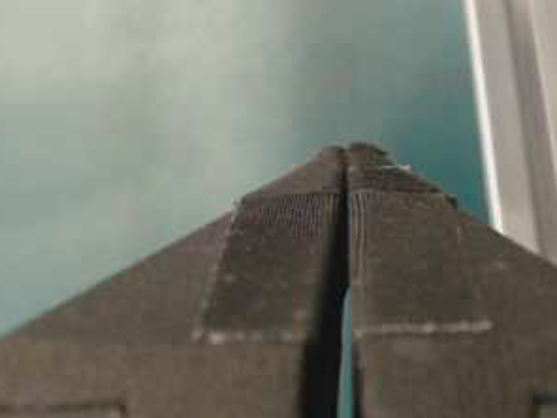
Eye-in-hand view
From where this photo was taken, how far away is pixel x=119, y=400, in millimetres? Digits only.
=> 83
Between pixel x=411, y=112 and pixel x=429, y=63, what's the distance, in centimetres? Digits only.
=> 1.9
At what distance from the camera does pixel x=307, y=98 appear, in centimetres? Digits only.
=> 37.9
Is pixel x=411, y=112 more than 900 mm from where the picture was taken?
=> No.
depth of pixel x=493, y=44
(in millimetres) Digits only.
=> 357
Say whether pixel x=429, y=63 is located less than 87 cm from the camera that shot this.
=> Yes.
